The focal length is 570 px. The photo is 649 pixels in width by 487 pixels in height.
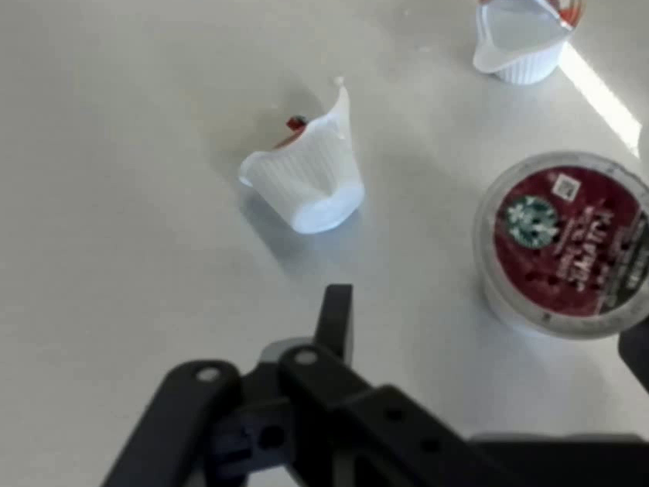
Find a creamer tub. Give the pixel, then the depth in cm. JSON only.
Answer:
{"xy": [524, 36], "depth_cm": 17.8}

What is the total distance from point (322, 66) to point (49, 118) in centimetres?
11.0

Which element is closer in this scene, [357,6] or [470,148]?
[470,148]

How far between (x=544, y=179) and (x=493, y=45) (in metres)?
0.060

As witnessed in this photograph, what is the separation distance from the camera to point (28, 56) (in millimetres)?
249

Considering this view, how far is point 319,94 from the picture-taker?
0.220 metres

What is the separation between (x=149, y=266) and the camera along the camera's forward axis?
21.1 centimetres

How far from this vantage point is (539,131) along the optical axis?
0.200 meters

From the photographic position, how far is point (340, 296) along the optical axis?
0.501 feet

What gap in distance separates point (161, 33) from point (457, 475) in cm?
21.9

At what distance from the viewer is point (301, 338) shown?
186mm

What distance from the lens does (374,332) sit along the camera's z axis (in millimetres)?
189

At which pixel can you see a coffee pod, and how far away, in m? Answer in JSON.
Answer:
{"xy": [574, 245], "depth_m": 0.142}

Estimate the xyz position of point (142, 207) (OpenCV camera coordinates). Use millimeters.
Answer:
(-67, -13, 218)

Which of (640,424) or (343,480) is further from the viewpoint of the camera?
(640,424)

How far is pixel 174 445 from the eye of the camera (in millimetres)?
95

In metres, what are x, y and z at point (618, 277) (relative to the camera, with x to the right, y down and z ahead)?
(0.074, 0.009, 0.137)

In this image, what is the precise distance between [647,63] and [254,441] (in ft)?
0.624

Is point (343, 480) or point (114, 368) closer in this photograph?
point (343, 480)

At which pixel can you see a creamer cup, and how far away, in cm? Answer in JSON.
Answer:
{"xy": [315, 171], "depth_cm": 18.7}
